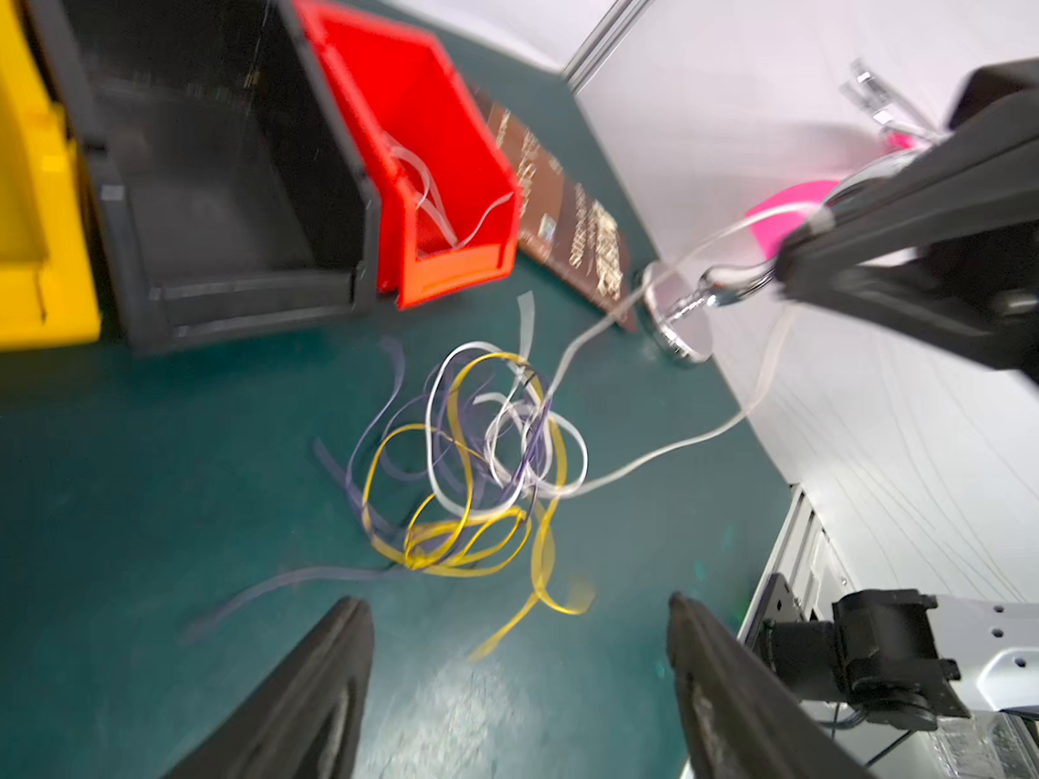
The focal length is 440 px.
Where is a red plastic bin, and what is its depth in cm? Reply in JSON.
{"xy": [403, 98], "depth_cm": 36.5}
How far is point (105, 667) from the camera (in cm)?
16.8
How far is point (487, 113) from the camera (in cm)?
45.3
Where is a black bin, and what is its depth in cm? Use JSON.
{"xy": [234, 198], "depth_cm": 27.1}
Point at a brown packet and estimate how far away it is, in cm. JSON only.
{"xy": [572, 239], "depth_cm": 47.6}
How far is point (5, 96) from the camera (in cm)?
15.6
